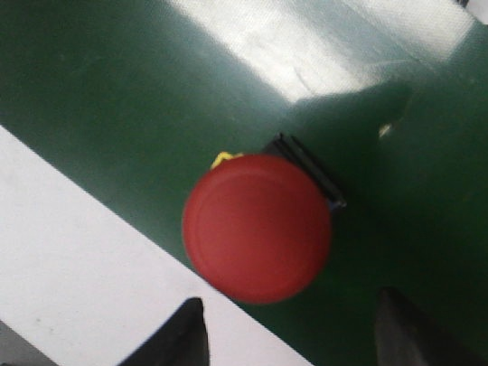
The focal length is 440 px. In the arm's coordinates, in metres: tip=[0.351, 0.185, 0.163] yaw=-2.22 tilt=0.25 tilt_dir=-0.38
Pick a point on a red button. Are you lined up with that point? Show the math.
Red button: at (258, 221)
Spot straight below the gripper: (307, 260)
Gap right in the image ≈ -0.010 m
Gap up in the image ≈ 0.029 m
Image right, in the arm's axes = (cos(yaw), sin(yaw)) = (cos(-2.22), sin(-2.22)) = (-0.605, -0.797)
Image up, in the arm's axes = (-sin(yaw), cos(yaw)) = (0.797, -0.605)
Move = gap right × image right + gap up × image up = -0.010 × (-0.605, -0.797) + 0.029 × (0.797, -0.605) = (0.029, -0.010) m
Goal = tip + move = (0.351, 0.185) + (0.029, -0.010) = (0.380, 0.175) m
Length of the move = √(0.029² + (-0.010)²) = 0.031 m
Lined up (within 0.02 m)? 0.031 ≥ 0.02, so no
